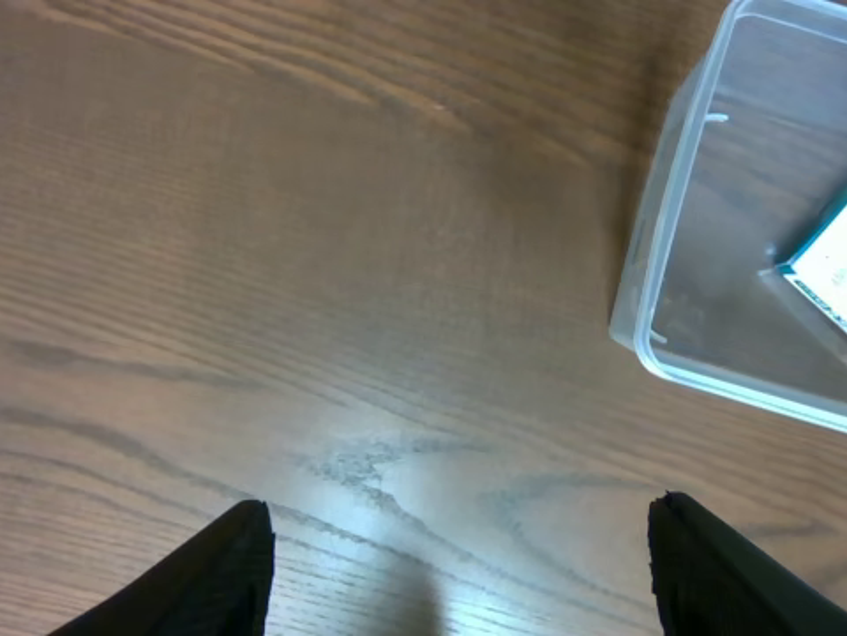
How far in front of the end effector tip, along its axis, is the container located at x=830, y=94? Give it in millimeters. 313 millimeters
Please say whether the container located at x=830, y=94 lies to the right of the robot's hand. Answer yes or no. yes
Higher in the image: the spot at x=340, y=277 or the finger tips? the spot at x=340, y=277
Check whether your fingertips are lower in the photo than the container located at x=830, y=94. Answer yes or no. yes
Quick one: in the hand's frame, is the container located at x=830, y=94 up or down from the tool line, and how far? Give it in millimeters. up: 42 millimeters
